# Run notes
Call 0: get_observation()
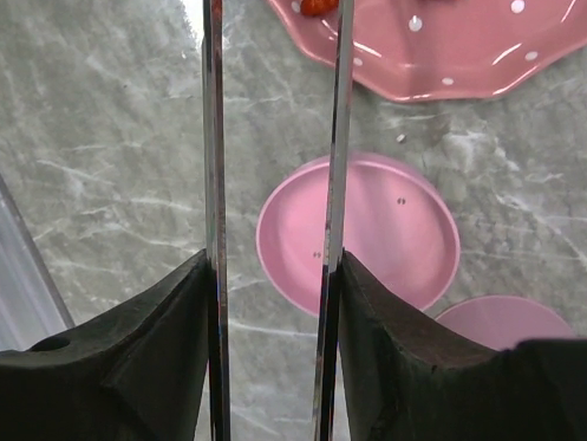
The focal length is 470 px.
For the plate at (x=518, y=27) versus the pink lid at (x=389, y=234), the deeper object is the pink lid.
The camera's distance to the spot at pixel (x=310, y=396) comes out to 339mm.
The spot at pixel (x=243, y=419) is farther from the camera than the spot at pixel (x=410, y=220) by 84mm.
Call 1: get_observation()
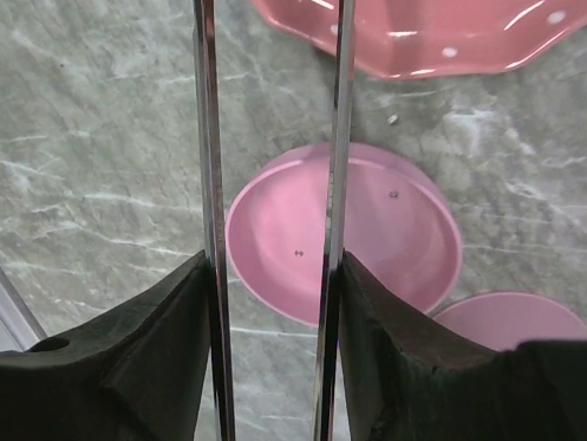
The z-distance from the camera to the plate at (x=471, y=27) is 188mm.
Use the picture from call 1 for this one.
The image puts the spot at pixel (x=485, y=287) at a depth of 261mm.
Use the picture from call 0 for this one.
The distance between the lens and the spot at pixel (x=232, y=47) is 258mm.
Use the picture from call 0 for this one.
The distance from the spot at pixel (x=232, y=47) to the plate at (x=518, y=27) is 150mm.
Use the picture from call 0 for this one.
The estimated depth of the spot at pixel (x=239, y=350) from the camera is 332mm.
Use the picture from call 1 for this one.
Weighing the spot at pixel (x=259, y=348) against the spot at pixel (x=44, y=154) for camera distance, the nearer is the spot at pixel (x=44, y=154).
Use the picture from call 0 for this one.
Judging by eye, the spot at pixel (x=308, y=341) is 323mm from the camera.
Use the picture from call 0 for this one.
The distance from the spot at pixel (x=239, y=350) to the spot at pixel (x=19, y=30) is 247mm.
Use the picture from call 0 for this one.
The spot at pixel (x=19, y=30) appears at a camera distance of 267mm.
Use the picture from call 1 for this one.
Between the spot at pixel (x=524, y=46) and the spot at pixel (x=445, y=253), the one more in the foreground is the spot at pixel (x=524, y=46).
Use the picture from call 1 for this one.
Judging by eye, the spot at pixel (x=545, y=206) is 234mm from the camera.
